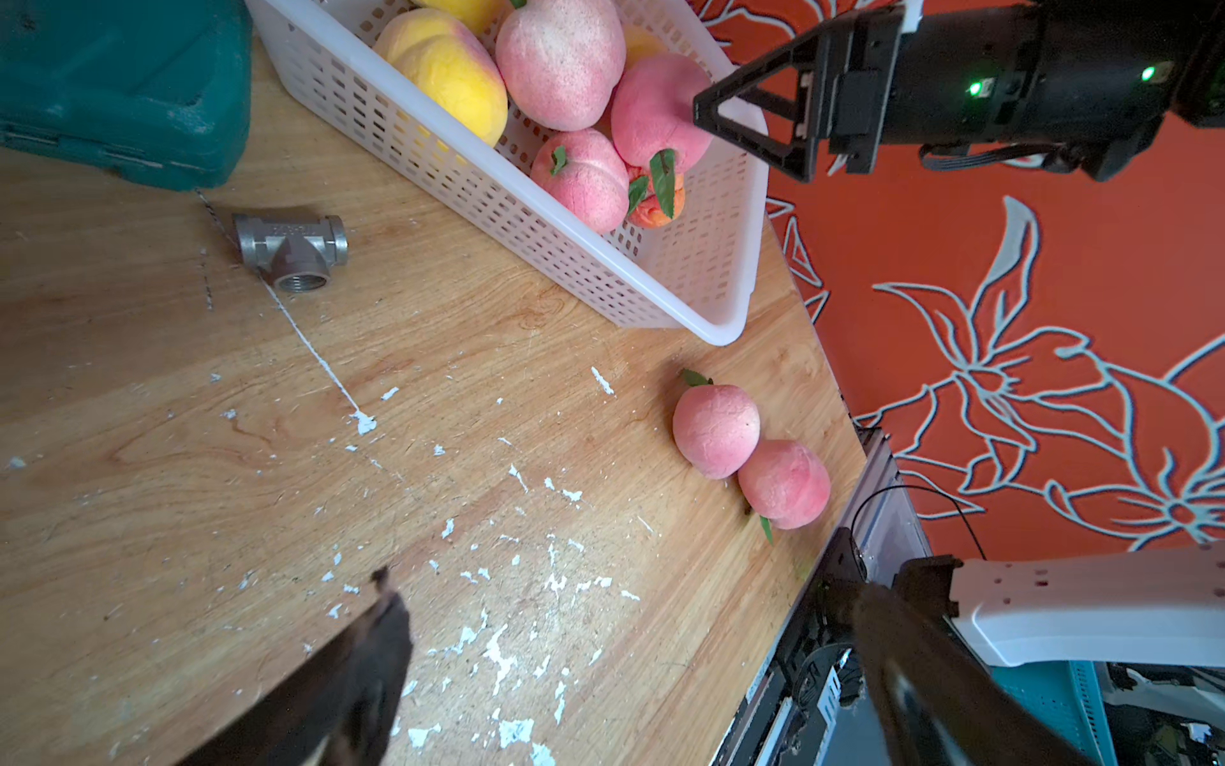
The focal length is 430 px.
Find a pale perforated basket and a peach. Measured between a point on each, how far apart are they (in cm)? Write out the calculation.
Pale perforated basket: at (661, 293), depth ≈ 26.5 cm
Peach: at (559, 52), depth ≈ 24.1 cm
Offset in the image plane ≈ 13.7 cm
Depth offset = 26.5 - 24.1 = 2.4 cm
Straight-line distance = sqrt(offset in the image plane^2 + depth offset^2) = sqrt(13.7^2 + 2.4^2) = 13.9 cm
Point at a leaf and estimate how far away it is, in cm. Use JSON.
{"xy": [665, 157], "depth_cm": 30.4}
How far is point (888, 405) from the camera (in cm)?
66.7
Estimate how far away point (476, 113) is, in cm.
25.0
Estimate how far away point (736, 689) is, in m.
0.377
